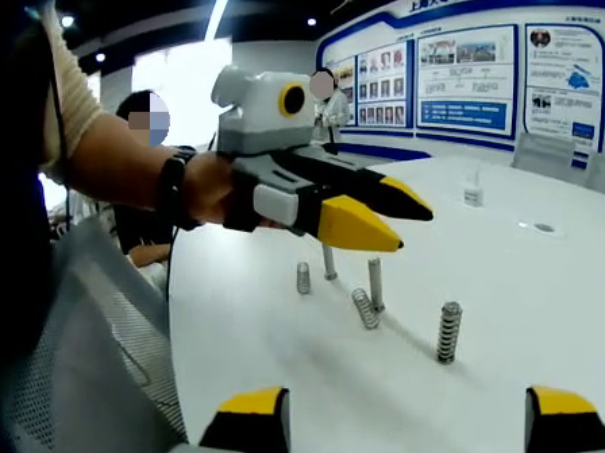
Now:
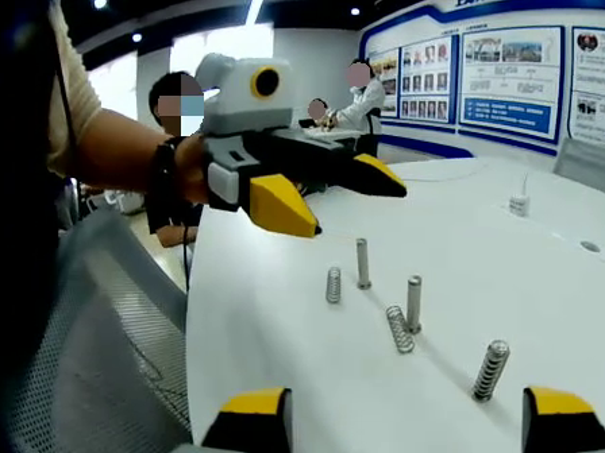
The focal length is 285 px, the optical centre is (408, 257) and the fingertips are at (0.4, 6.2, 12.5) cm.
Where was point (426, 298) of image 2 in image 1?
[386, 278]
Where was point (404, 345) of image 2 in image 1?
[370, 322]
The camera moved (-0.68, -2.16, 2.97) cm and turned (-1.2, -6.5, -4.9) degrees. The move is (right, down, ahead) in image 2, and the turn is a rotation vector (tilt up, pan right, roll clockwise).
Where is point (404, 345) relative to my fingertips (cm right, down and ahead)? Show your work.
Match in image 1: (370, 322)
Lens distortion: small
With the camera's turn undone = (370, 322) rotated by (1.2, 6.5, 4.9) degrees = (398, 313)
Disparity in y = 313 − 345 = -32 px
Pixels from centre = 313 − 257 = 56 px
Depth = (focal length × move down − pixels from centre × move ahead) ÷ disparity = (285 × (-2.16) − 56 × 2.97) ÷ (-32) = (-615.6 − 166.32) ÷ (-32) = -781.92 ÷ (-32) = 24.4 cm
Right of the camera ≈ -0.3 cm
Down from the camera ≈ 7.8 cm
Offset = (right, down, depth) − fingertips = (-0.3, 7.8, 24.4) − (0.4, 6.2, 12.5) = (-0.7, 1.6, 11.9) cm
Would the fingertips close on that exact spot? no
